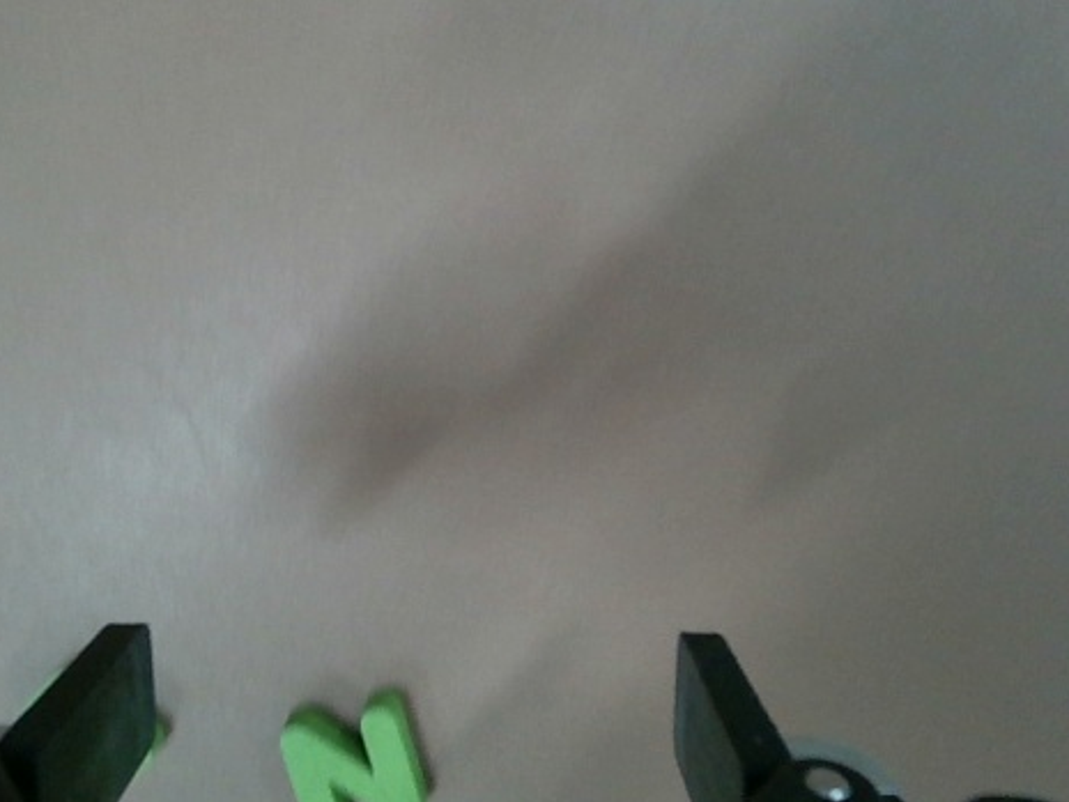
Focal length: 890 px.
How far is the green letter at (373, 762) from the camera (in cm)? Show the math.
Actual size ≈ 3.2 cm
Opposite edges: (291, 780), (422, 752)
Apparent size = √((422 - 291)² + (780 - 752)²) = 134 px
Distance = focal length × actual size / apparent size = 890 × 3.2 / 134 = 21.3 cm
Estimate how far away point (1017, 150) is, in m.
0.192
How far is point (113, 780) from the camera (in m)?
0.134
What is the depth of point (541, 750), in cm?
21.8
